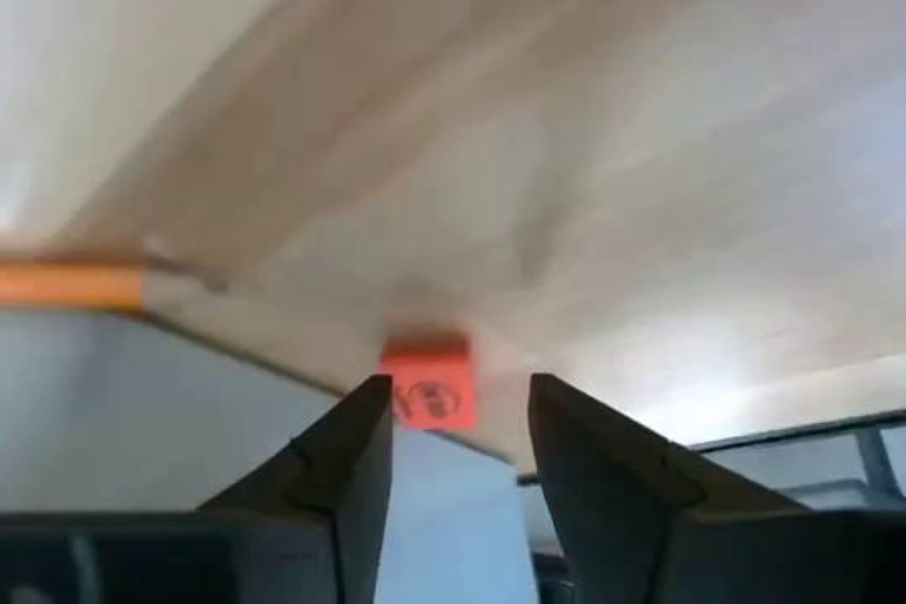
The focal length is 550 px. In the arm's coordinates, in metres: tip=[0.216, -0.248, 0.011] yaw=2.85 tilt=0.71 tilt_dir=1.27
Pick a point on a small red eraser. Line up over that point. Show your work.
Small red eraser: pixel (426, 376)
Going straight down, the gripper lands at: (462, 362)
Error right in the image ≈ -0.008 m
Error up in the image ≈ -0.004 m
Image right, in the arm's axes = (cos(yaw), sin(yaw)) = (cos(2.85), sin(2.85)) = (-0.958, 0.287)
Image up, in the arm's axes = (-sin(yaw), cos(yaw)) = (-0.287, -0.958)
Move = error right × image right + error up × image up = -0.008 × (-0.958, 0.287) + (-0.004) × (-0.287, -0.958) = (0.009, 0.002) m
Goal = tip + move = (0.216, -0.248) + (0.009, 0.002) = (0.225, -0.246) m
Length of the move = √(0.009² + 0.002²) = 0.009 m
Already lined up (within 0.02 m)? 0.009 < 0.02, so yes
